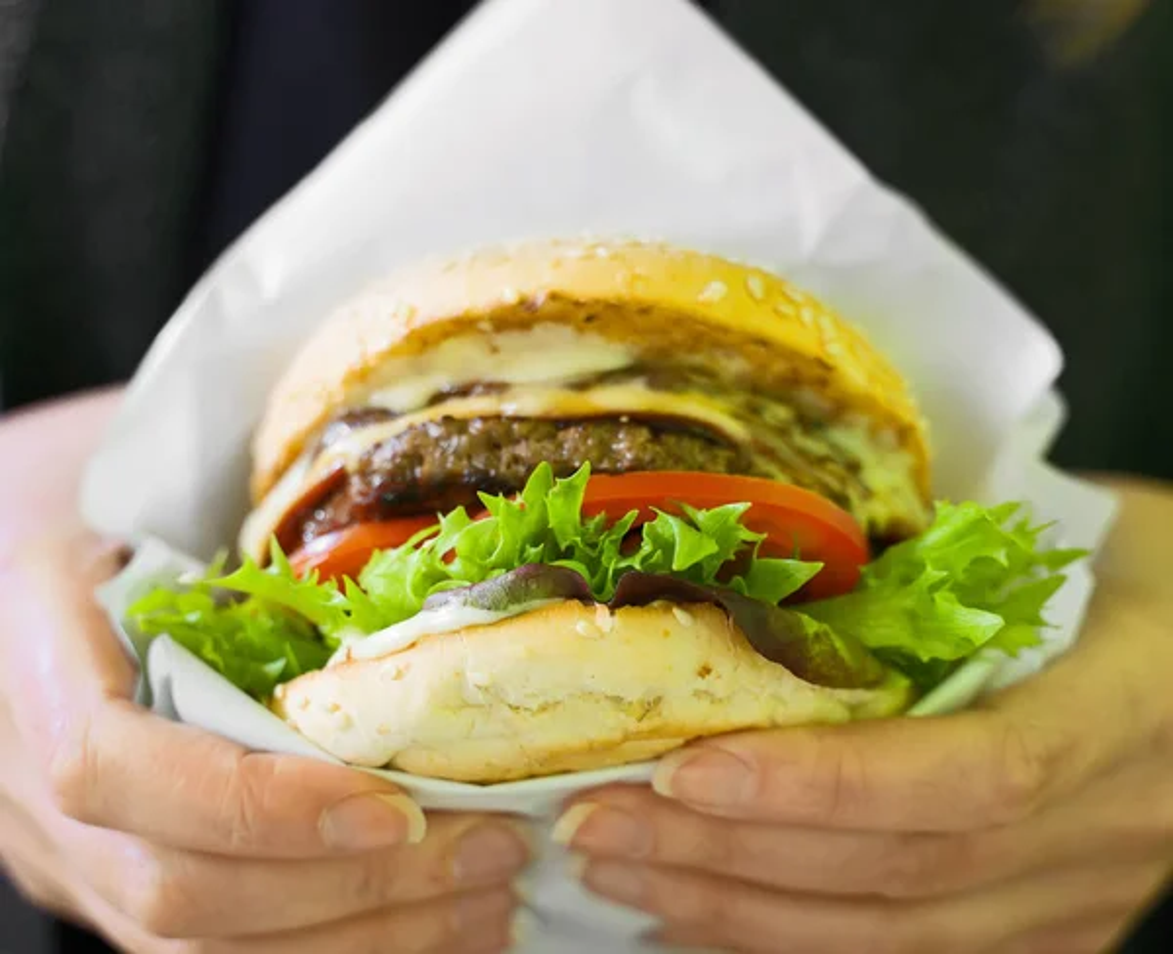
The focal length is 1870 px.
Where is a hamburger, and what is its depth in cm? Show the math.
Pixel: (593, 524)
Edges: (131, 610), (1078, 556)
Size in pixels = √((1078 - 131)² + (610 - 556)²) = 949 px
Physical size ≈ 14.5 cm
Distance from the camera = focal length × physical size / size in pixels = 1870 × 14.5 / 949 = 28.6 cm
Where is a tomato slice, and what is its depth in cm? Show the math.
Pixel: (650, 495)
Edges: (290, 558), (853, 519)
Size in pixels = √((853 - 290)² + (558 - 519)²) = 564 px
Physical size ≈ 8.4 cm
Distance from the camera = focal length × physical size / size in pixels = 1870 × 8.4 / 564 = 27.9 cm
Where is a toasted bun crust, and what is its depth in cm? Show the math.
Pixel: (605, 307)
Edges: (300, 354), (886, 360)
Size in pixels = √((886 - 300)² + (360 - 354)²) = 586 px
Physical size ≈ 9.2 cm
Distance from the camera = focal length × physical size / size in pixels = 1870 × 9.2 / 586 = 29.4 cm
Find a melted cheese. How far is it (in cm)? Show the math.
Pixel: (487, 407)
Edges: (245, 520), (718, 403)
Size in pixels = √((718 - 245)² + (520 - 403)²) = 487 px
Physical size ≈ 7.5 cm
Distance from the camera = focal length × physical size / size in pixels = 1870 × 7.5 / 487 = 28.8 cm
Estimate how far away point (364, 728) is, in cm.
26.3
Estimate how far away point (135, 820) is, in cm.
27.0
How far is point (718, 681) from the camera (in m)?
0.259
